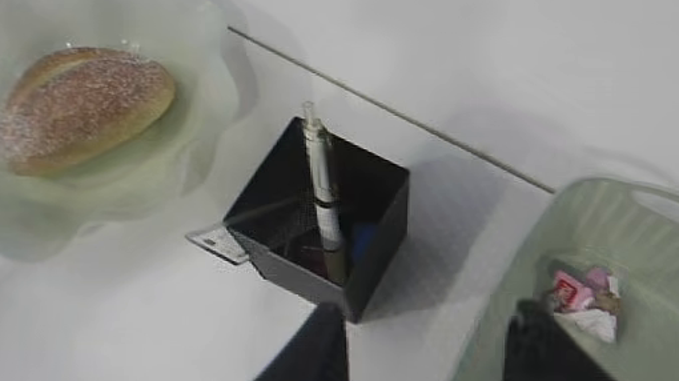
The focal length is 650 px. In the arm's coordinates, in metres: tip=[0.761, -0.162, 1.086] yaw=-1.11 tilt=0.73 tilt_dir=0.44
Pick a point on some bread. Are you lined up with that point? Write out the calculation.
Bread: pixel (84, 99)
Where the gripper would land if lowered straight down: (402, 371)
Error right in the picture ≈ -0.196 m
Error up in the picture ≈ 0.161 m
Picture right, in the arm's axes = (cos(yaw), sin(yaw)) = (cos(-1.11), sin(-1.11)) = (0.445, -0.896)
Picture up, in the arm's axes = (-sin(yaw), cos(yaw)) = (0.896, 0.445)
Move = error right * picture right + error up * picture up = -0.196 * (0.445, -0.896) + 0.161 * (0.896, 0.445) = (0.057, 0.247) m
Goal = tip + move = (0.761, -0.162) + (0.057, 0.247) = (0.818, 0.085) m
Distance to move = sqrt(0.057^2 + 0.247^2) = 0.253 m
Lined up (within 0.02 m)? 0.253 >= 0.02, so no
